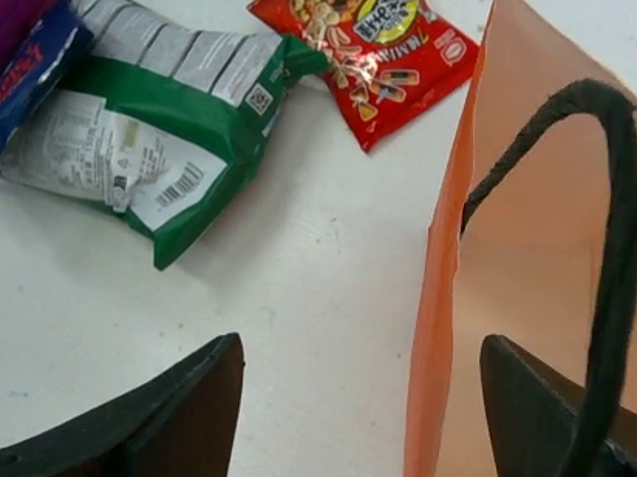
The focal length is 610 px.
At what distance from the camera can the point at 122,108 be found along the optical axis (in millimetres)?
403

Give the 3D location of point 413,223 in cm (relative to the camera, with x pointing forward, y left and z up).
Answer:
(42.9, -6.8, 1.1)

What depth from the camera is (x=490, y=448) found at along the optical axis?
381mm

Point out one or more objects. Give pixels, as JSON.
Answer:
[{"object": "black cord handle", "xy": [605, 345]}]

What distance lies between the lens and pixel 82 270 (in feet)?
1.55

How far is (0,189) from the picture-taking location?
0.51 m

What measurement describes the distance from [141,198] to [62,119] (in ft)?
0.24

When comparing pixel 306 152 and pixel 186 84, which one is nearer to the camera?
pixel 186 84

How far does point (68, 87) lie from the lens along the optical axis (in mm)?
425

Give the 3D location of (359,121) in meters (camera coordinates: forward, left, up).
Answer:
(0.443, -0.030, 0.084)

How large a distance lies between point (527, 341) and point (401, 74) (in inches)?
8.09

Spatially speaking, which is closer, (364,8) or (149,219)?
(149,219)

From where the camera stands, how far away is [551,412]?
94 millimetres

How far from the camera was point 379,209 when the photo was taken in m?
0.44

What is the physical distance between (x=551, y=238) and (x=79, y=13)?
0.38 m

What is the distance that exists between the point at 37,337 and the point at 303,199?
0.23 meters

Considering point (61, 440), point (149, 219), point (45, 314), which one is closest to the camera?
point (61, 440)

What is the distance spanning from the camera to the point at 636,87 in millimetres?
420
